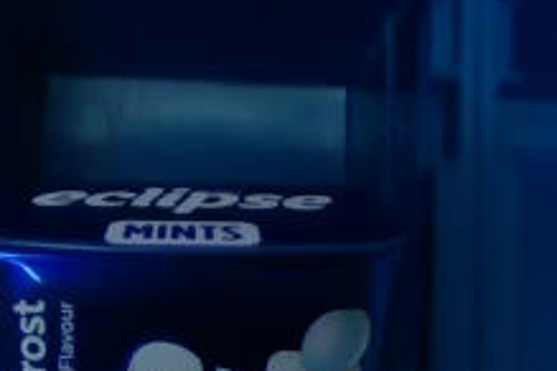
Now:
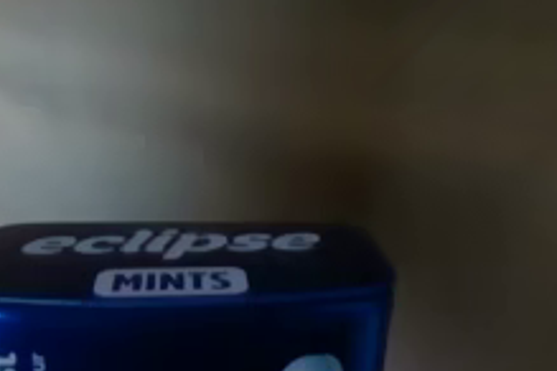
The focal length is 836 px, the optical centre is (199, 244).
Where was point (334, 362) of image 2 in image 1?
on the gripper
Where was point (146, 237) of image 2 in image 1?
on the gripper
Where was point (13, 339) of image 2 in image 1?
on the gripper
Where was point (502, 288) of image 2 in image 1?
out of view
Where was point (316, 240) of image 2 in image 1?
on the gripper
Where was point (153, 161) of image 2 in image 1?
out of view
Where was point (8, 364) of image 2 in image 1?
on the gripper
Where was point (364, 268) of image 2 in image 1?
on the gripper
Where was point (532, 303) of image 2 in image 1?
out of view
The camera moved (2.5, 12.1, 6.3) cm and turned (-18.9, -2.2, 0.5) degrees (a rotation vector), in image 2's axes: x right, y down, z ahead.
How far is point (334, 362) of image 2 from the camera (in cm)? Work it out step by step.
Same point in image 1: it moves with the camera, so can't triangulate
Depth ≈ 7.0 cm
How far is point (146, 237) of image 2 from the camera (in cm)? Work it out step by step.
Same point in image 1: it moves with the camera, so can't triangulate
Depth ≈ 8.4 cm
